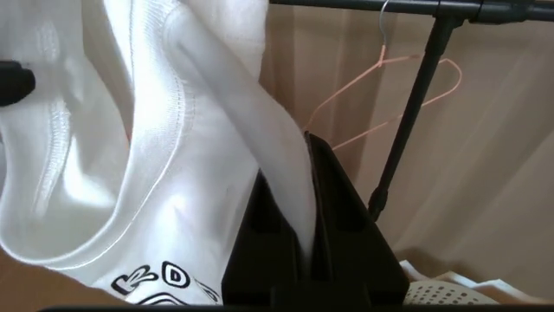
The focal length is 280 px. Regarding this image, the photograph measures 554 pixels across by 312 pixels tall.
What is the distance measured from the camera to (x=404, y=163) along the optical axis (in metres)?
0.868

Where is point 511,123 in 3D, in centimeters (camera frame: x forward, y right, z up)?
(68.5, 59.4, 8.1)

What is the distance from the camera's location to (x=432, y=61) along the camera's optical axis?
0.380 metres

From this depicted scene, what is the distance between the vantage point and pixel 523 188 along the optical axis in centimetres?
82.5

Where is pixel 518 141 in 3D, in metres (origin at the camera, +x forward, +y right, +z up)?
(0.718, 0.640, 0.038)

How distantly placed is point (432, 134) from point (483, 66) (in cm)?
21.5

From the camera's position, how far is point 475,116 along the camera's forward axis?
69.9 cm

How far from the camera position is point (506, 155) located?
758 mm

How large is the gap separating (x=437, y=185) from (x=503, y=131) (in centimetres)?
26.4

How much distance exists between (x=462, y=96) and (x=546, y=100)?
0.169 meters

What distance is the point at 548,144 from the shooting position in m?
0.701

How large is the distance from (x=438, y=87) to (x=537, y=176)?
43.5 cm

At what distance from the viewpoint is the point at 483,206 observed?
0.924 m

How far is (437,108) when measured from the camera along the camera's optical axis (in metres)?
0.710

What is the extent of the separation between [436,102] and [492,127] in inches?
6.53

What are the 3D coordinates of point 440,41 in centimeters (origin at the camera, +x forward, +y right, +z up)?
(35.3, 21.4, 14.7)

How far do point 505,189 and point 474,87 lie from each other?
411 millimetres

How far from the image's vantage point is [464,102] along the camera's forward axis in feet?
2.229
